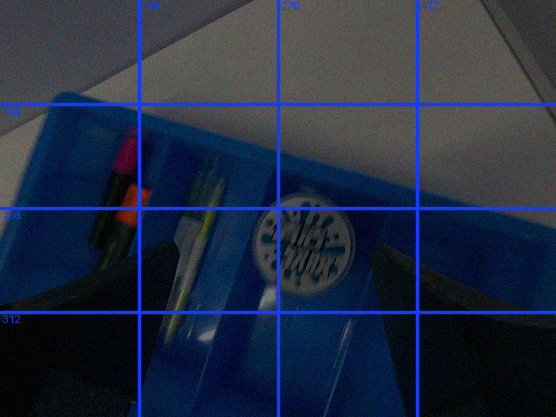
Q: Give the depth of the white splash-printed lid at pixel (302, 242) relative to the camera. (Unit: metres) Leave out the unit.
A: 0.208
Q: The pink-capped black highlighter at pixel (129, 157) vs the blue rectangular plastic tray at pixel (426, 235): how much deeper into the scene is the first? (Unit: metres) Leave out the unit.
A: 0.041
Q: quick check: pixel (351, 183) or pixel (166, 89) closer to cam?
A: pixel (351, 183)
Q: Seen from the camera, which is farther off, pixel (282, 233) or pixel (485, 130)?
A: pixel (485, 130)
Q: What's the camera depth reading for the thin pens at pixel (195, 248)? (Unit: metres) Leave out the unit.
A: 0.286
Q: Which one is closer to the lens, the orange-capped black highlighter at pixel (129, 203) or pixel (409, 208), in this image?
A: pixel (409, 208)
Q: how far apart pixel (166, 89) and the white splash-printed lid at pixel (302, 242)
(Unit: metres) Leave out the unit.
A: 0.220
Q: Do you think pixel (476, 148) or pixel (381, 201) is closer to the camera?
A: pixel (381, 201)
